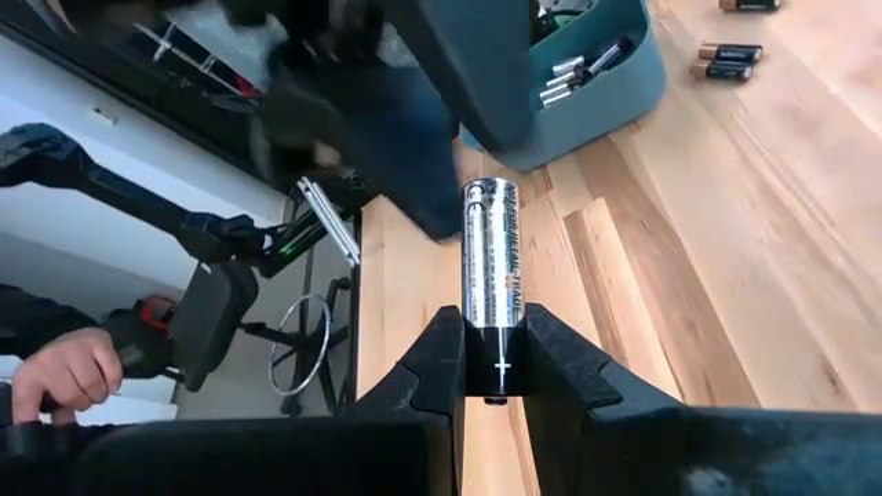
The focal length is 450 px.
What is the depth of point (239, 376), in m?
2.440
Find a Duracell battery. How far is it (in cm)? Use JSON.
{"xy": [731, 53], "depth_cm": 37.6}
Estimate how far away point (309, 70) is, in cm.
14.0
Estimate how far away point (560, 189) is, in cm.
45.9
